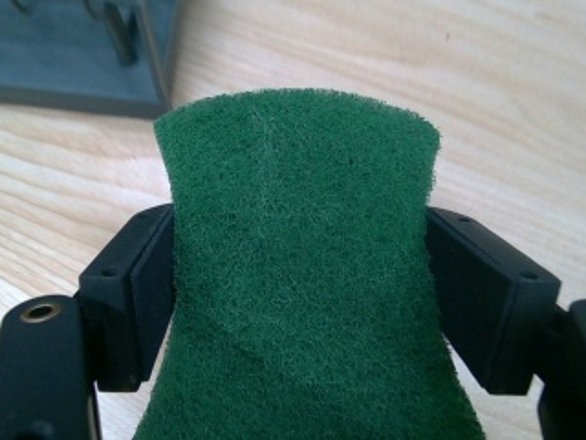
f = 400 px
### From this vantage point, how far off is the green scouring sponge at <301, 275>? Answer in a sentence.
It's roughly 84 mm from the lens.

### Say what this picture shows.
It shows a close view of a robot gripper with a green scouring pad between its black fingers, over a pale wood-grain surface.

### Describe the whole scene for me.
A green scouring pad is held between two black gripper fingers, above a light surface with a wood grain. In the top left corner, part of a dark grey object with a raised edge and some pegs or rods is in view.

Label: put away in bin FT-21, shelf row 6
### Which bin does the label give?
Bin FT-21

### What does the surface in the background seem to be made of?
It looks like pale wood or a wood-effect material.

